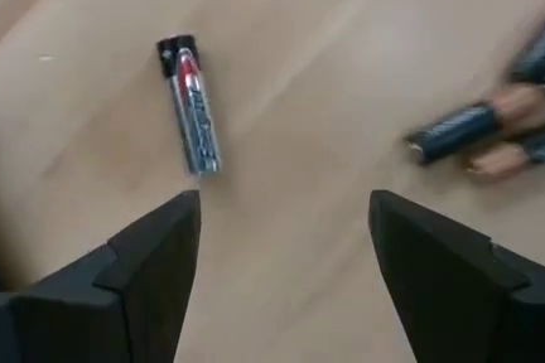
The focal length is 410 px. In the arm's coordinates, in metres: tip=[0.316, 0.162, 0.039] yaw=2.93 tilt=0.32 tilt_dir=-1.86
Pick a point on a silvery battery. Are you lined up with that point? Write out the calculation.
Silvery battery: pixel (189, 105)
Going straight down, the gripper lands at: (277, 186)
Error right in the image ≈ -0.032 m
Error up in the image ≈ 0.031 m
Image right, in the arm's axes = (cos(yaw), sin(yaw)) = (cos(2.93), sin(2.93)) = (-0.978, 0.210)
Image up, in the arm's axes = (-sin(yaw), cos(yaw)) = (-0.210, -0.978)
Move = error right × image right + error up × image up = -0.032 × (-0.978, 0.210) + 0.031 × (-0.210, -0.978) = (0.025, -0.037) m
Target = tip + move = (0.316, 0.162) + (0.025, -0.037) = (0.341, 0.125) m
Distance to move = √(0.025² + (-0.037)²) = 0.045 m
Lined up (within 0.02 m)? 0.045 ≥ 0.02, so no
